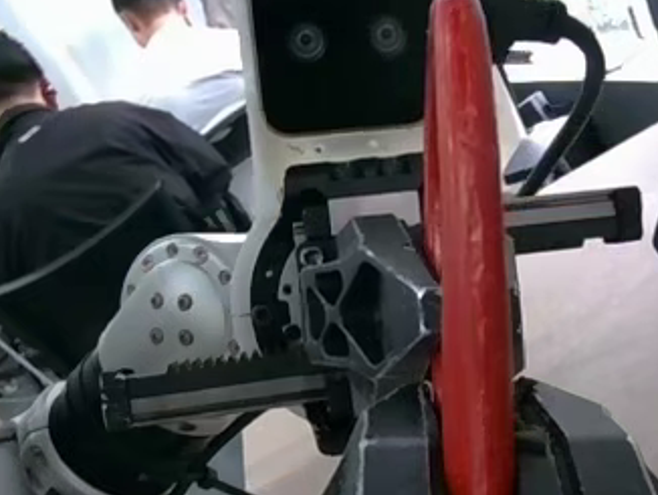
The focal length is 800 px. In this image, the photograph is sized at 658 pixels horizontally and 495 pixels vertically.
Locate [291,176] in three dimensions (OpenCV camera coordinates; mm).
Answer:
(-8, -16, 189)

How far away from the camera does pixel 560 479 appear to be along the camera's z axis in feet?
0.22

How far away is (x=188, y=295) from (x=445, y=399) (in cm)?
21.3

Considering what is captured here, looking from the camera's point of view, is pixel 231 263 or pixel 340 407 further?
pixel 231 263

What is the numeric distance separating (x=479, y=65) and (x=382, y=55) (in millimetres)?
107

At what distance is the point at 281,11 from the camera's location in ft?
0.59

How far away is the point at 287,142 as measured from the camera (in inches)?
7.56

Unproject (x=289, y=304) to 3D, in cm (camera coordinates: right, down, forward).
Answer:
(-0.9, 1.3, 18.1)

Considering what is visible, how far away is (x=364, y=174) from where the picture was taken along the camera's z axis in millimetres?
181

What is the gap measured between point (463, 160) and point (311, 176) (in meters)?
0.11

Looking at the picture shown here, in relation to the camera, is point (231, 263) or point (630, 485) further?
point (231, 263)

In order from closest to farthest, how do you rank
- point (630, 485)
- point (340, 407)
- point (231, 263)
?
point (630, 485) < point (340, 407) < point (231, 263)

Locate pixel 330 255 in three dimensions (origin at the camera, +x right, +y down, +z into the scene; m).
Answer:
(0.000, 0.002, 0.166)

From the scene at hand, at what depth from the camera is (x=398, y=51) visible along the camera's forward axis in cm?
18.5

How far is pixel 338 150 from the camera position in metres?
0.19

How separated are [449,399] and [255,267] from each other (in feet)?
0.41

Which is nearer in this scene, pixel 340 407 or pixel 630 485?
pixel 630 485

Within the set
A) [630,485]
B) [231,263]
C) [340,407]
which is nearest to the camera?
[630,485]

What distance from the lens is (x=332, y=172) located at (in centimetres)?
18.5

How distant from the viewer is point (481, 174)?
0.08m

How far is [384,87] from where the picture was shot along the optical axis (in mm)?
189

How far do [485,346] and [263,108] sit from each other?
129 mm
